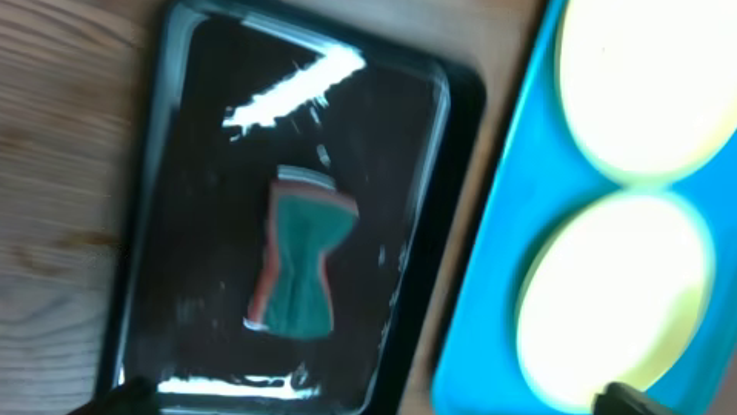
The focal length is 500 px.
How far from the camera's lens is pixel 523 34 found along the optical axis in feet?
1.126

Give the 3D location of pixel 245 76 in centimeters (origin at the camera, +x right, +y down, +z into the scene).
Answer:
(-7.1, -7.6, 29.3)

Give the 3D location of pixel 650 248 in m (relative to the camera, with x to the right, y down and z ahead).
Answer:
(0.237, 0.034, 0.412)

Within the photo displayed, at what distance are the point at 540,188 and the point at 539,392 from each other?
17.6 centimetres

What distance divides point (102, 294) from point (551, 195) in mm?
314

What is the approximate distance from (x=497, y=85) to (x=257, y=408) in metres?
0.278

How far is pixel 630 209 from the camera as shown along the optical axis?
0.396 m

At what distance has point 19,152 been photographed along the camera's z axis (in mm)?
272

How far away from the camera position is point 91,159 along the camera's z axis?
0.928 ft

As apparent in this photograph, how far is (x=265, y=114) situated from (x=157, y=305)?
13.4cm

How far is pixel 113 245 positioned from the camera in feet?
0.972

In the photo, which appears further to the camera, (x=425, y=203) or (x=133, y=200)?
(x=425, y=203)

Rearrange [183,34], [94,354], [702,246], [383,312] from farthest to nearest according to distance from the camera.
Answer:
[702,246] > [383,312] > [94,354] > [183,34]

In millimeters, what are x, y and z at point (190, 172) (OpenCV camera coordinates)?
(-104, -20, 296)

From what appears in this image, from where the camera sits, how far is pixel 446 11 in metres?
0.324

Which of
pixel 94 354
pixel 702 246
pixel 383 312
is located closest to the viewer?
pixel 94 354

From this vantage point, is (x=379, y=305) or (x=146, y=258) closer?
(x=146, y=258)

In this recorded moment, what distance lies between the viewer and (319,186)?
31.8 centimetres

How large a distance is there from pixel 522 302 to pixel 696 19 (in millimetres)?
249

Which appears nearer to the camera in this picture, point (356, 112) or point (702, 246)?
point (356, 112)

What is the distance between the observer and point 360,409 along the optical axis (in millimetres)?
366

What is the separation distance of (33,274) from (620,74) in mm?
409

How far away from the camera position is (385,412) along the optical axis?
35.7cm
